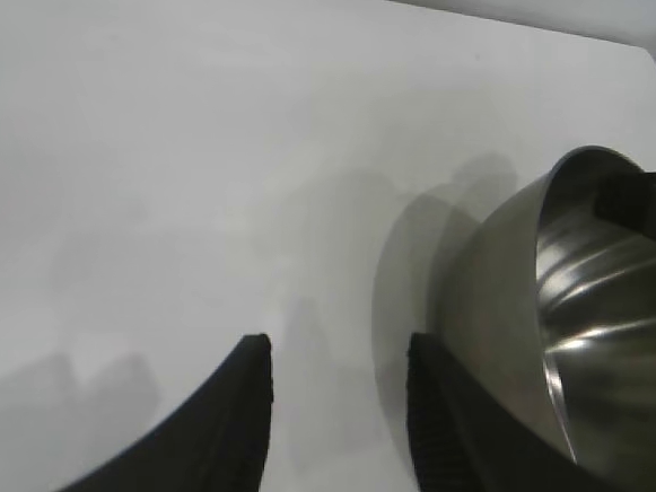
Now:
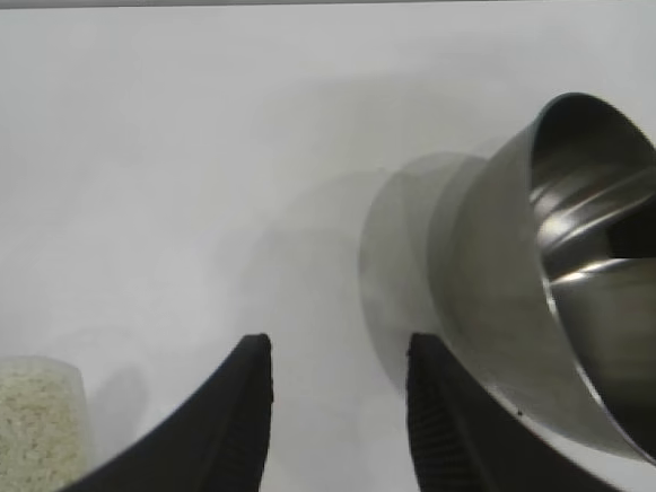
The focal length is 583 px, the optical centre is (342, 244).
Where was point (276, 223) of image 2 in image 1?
[278, 263]
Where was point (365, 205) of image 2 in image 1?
[379, 247]
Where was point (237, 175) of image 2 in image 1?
[233, 197]
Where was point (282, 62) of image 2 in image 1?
[290, 64]
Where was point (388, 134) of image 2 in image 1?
[404, 164]
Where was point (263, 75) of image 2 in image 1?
[267, 76]
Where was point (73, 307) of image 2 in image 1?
[1, 372]
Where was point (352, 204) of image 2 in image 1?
[366, 244]
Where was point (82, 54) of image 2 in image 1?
[40, 14]
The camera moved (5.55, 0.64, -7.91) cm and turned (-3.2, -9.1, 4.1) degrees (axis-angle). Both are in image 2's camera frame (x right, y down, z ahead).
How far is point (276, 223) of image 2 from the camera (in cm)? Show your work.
Same point in image 1: (278, 263)
Lens distortion: small
Without the rotation = (278, 263) rotated by (3.2, 9.1, -4.1) degrees = (371, 232)
Disparity in x = 371 - 276 = 95 px
Pixels from centre = 371 - 342 = 29 px
Depth = (focal length · move right - pixels from centre · move ahead) / disparity = (583 · 5.55 - 29 · (-7.91)) / 95 = (3235.65 - (-229.39)) / 95 = 3465.04 / 95 = 36.5 cm
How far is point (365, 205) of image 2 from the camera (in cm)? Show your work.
Same point in image 1: (379, 247)
Lens distortion: small
Without the rotation = (379, 247) rotated by (3.2, 9.1, -4.1) degrees = (473, 208)
Disparity in x = 473 - 365 = 108 px
Pixels from centre = 473 - 342 = 131 px
Depth = (focal length · move right - pixels from centre · move ahead) / disparity = (583 · 5.55 - 131 · (-7.91)) / 108 = (3235.65 - (-1036.21)) / 108 = 4271.86 / 108 = 39.6 cm
